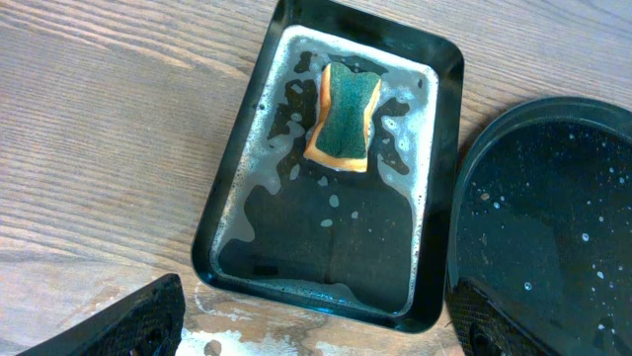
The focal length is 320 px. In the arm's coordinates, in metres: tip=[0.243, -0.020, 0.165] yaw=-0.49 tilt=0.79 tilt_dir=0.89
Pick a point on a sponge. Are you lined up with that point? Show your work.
Sponge: at (337, 148)
Where the gripper would land, going straight down: (275, 287)
Offset right in the picture ≈ 0.044 m
Offset up in the picture ≈ 0.111 m
Picture right, in the arm's axes = (cos(yaw), sin(yaw)) = (cos(-0.49), sin(-0.49)) = (0.882, -0.471)
Picture up, in the arm's axes = (-sin(yaw), cos(yaw)) = (0.471, 0.882)
Move = offset right × picture right + offset up × picture up = 0.044 × (0.882, -0.471) + 0.111 × (0.471, 0.882) = (0.091, 0.077) m
New position = tip + move = (0.243, -0.020) + (0.091, 0.077) = (0.334, 0.057) m
Distance to move = √(0.091² + 0.077²) = 0.119 m
Lined up (within 0.02 m)? 0.119 ≥ 0.02, so no
